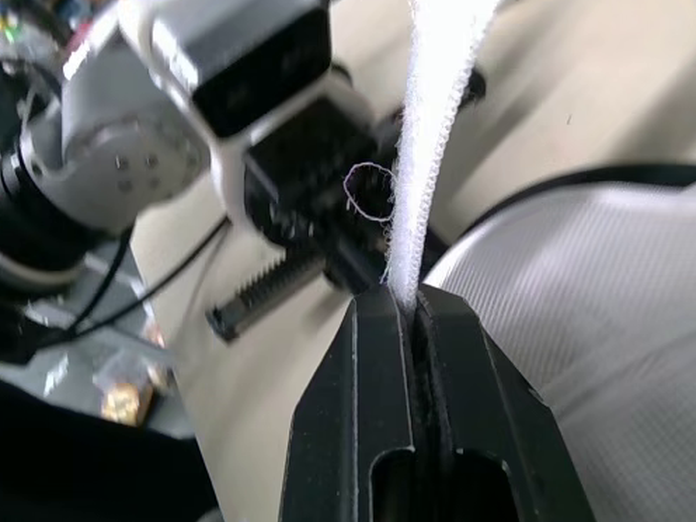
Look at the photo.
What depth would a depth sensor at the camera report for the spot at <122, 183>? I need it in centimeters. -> 23.0
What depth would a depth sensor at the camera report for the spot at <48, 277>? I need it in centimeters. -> 26.2
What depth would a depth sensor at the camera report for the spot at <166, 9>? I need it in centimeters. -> 13.2
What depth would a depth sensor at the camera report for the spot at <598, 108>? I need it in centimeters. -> 20.9
